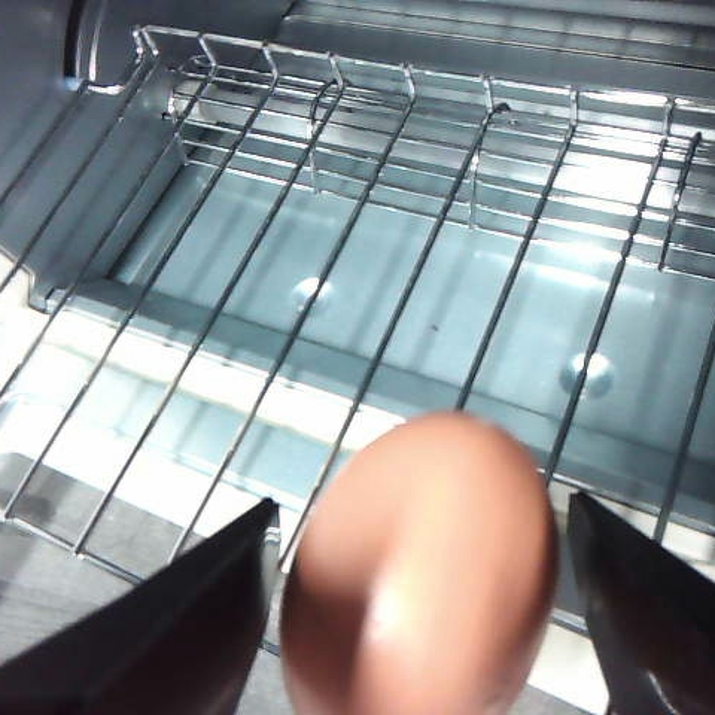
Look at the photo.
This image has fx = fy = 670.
From the end effector fingertips to the egg seen at x=419, y=596 it is 3.0 centimetres.
